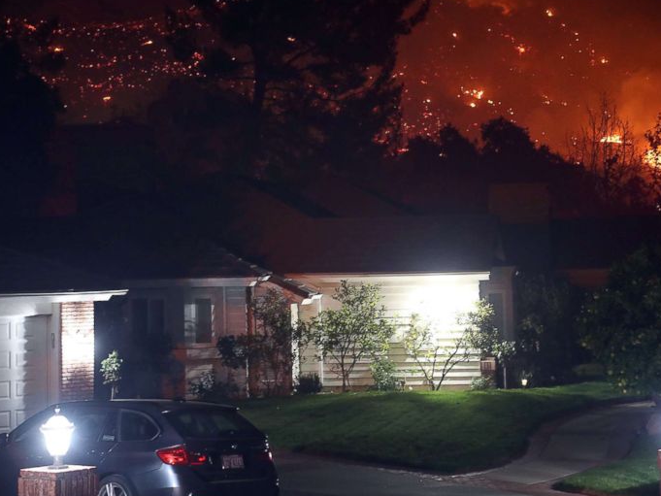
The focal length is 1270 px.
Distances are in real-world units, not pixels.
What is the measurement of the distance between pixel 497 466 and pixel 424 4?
39.9 metres

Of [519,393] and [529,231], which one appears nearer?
[519,393]

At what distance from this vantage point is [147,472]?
1438cm

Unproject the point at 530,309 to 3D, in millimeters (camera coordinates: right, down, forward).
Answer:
(6109, 1868, 38855)

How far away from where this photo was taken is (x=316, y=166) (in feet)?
193

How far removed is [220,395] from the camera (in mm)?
32956

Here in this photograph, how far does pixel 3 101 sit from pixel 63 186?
14.5 meters

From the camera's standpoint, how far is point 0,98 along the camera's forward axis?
130 ft

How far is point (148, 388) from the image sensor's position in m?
32.6

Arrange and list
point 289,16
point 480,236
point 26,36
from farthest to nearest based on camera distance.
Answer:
point 289,16, point 26,36, point 480,236

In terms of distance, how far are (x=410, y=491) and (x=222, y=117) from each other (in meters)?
39.4

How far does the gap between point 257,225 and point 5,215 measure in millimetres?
8022

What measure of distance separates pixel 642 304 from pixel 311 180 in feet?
122

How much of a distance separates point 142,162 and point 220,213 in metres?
7.87

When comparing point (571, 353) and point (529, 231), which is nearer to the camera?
point (571, 353)

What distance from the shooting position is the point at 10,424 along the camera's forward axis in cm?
2606

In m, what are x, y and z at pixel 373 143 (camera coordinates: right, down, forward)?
(2.04, -5.00, 60.62)

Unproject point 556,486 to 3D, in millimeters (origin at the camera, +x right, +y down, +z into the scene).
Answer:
(3541, 3738, 19936)

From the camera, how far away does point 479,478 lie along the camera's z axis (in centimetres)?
2097

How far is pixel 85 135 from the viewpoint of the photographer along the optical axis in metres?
61.7

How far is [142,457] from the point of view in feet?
47.5

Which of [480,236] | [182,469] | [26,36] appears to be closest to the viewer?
[182,469]

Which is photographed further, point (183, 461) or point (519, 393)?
point (519, 393)
